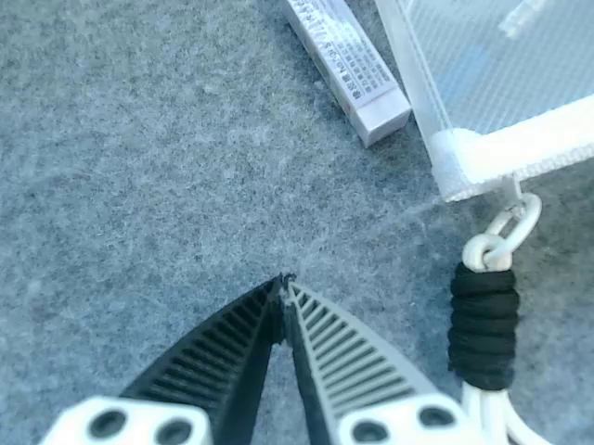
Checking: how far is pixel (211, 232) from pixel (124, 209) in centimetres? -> 3.3
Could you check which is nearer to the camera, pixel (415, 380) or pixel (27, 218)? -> pixel (415, 380)
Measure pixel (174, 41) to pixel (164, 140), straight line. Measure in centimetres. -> 3.8
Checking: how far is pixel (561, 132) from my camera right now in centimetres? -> 10.1
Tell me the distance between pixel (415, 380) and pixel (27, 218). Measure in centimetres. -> 14.4
